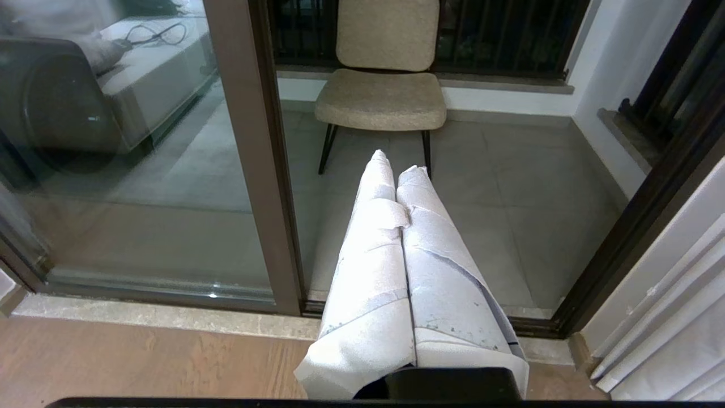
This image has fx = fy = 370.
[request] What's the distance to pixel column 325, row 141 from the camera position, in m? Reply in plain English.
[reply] It's roughly 2.14 metres from the lens.
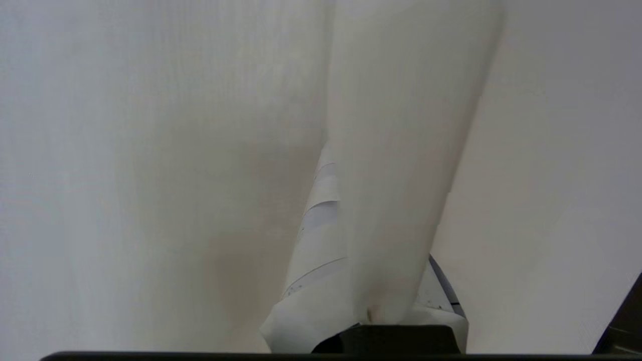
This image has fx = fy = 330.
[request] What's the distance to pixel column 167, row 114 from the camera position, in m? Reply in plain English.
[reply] It's roughly 0.22 metres from the lens.
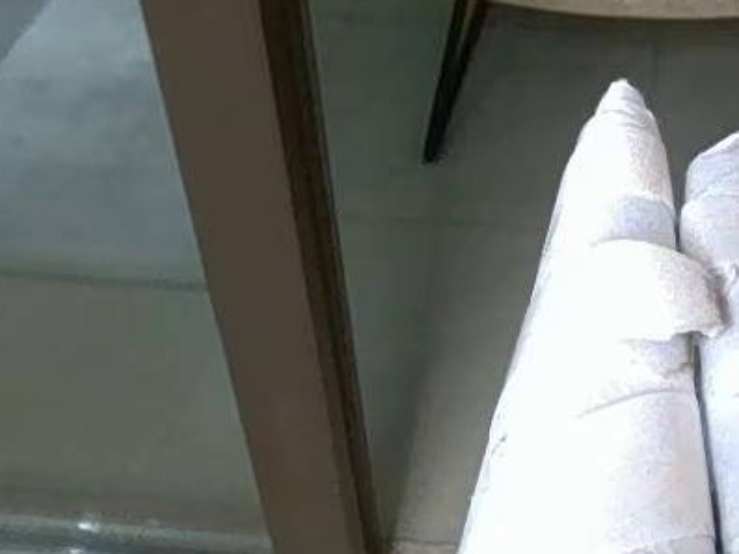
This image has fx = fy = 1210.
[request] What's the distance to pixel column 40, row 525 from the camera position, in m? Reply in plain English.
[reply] It's roughly 1.46 metres from the lens.
